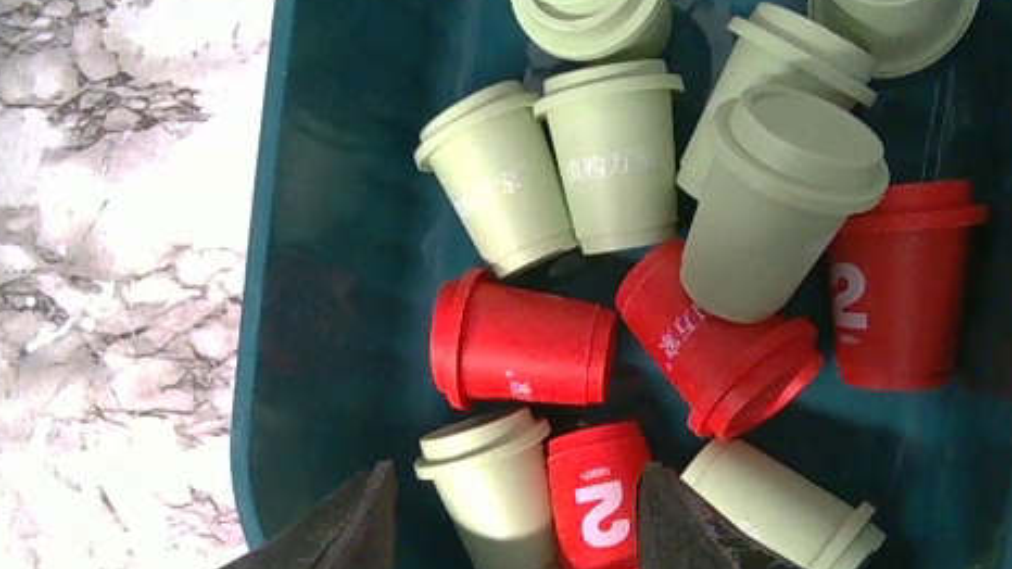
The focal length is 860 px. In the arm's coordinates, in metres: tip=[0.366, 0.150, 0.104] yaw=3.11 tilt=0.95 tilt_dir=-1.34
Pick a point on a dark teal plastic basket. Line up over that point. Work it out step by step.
Dark teal plastic basket: at (396, 20)
Going straight down, the gripper lands at: (592, 470)
Error right in the picture ≈ -0.049 m
Error up in the picture ≈ 0.115 m
Picture right, in the arm's axes = (cos(yaw), sin(yaw)) = (cos(3.11), sin(3.11)) = (-1.000, 0.032)
Picture up, in the arm's axes = (-sin(yaw), cos(yaw)) = (-0.032, -1.000)
Move = error right · picture right + error up · picture up = -0.049 · (-1.000, 0.032) + 0.115 · (-0.032, -1.000) = (0.045, -0.117) m
Target = tip + move = (0.366, 0.150) + (0.045, -0.117) = (0.411, 0.033) m
Distance to move = √(0.045² + (-0.117)²) = 0.125 m
Lined up before moving (within 0.02 m)? 0.125 ≥ 0.02, so no
